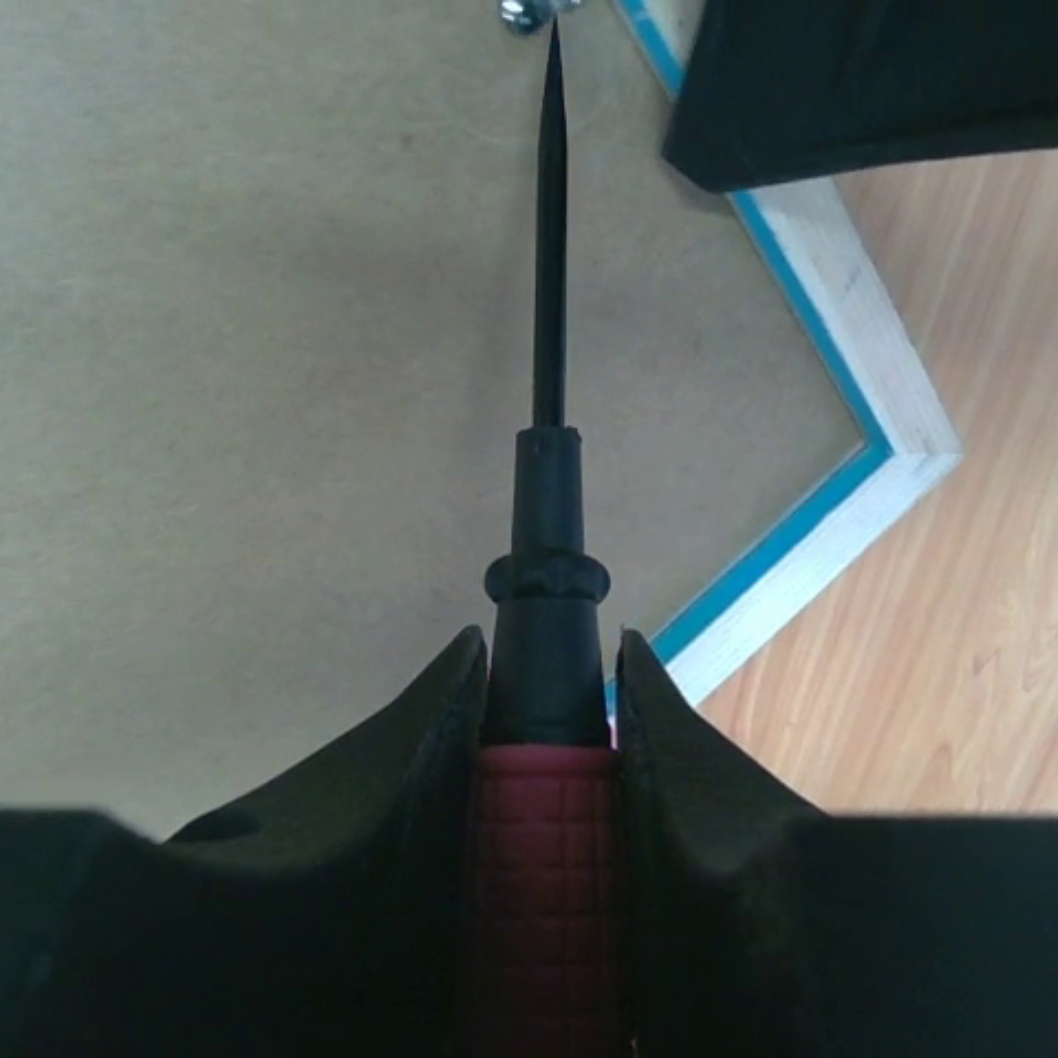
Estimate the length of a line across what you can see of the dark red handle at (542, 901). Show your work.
Physical span ≈ 1.6 cm
Edges: (472, 901), (620, 901)
Span in pixels = 620 − 472 = 148 px
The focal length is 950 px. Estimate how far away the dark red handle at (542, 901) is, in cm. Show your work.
Depth = focal length × physical span ÷ span in pixels = 950 × 1.6 ÷ 148 = 10.3 cm
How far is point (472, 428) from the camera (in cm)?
17.1
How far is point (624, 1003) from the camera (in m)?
0.102
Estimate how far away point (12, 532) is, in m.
0.147
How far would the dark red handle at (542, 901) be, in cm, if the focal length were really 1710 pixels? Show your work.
Depth = focal length × physical span ÷ span in pixels = 1710 × 1.6 ÷ 148 = 18.5 cm
